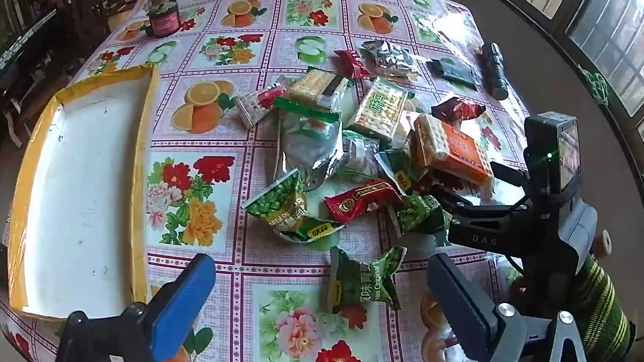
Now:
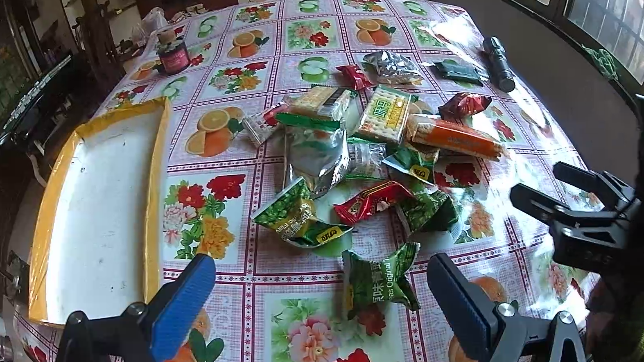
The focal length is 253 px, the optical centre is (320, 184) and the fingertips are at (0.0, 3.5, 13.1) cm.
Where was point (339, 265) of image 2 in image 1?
[326, 260]
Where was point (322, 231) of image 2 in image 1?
[314, 226]
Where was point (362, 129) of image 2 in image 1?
[358, 122]
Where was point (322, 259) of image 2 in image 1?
[310, 252]
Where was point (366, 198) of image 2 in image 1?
[359, 198]
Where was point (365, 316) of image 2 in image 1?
[348, 310]
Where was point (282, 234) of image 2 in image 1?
[275, 227]
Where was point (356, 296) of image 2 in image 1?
[345, 294]
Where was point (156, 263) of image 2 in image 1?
[141, 250]
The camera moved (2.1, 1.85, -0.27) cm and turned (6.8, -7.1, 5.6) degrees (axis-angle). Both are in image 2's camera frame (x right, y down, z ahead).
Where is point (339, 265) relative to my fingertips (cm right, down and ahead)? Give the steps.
Match in image 1: (326, 260)
Lens distortion: small
With the camera's turn undone = (326, 260) rotated by (-6.8, 7.1, -5.6) degrees = (368, 293)
Shift in x = 368 - 339 = 29 px
Pixels from centre = 368 - 320 = 48 px
Depth = (focal length * move right - pixels from centre * move ahead) / shift = (253 * 2.1 - 48 * (-0.27)) / 29 = (531.3 - (-12.96)) / 29 = 544.26 / 29 = 18.8 cm
Right of the camera: about 1.5 cm
Down from the camera: about 6.3 cm
From the fingertips = (right, down, depth) - fingertips = (1.5, 6.3, 18.8) - (0.0, 3.5, 13.1) = (1.5, 2.8, 5.7) cm
Between the fingers? no
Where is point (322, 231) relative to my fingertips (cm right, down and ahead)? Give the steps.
Match in image 1: (314, 226)
Lens distortion: small
With the camera's turn undone = (314, 226) rotated by (-6.8, 7.1, -5.6) degrees = (351, 257)
Shift in x = 351 - 322 = 29 px
Pixels from centre = 351 - 320 = 31 px
Depth = (focal length * move right - pixels from centre * move ahead) / shift = (253 * 2.1 - 31 * (-0.27)) / 29 = (531.3 - (-8.37)) / 29 = 539.67 / 29 = 18.6 cm
Right of the camera = (x - centre x) * depth / focal length = (322 - 320) * 18.6 / 253 = 0.1 cm
Down from the camera = (y - centre y) * depth / focal length = (231 - 184) * 18.6 / 253 = 3.5 cm
From the fingertips = (right, down, depth) - fingertips = (0.1, 3.5, 18.6) - (0.0, 3.5, 13.1) = (0.1, 0.0, 5.5) cm
Between the fingers? no
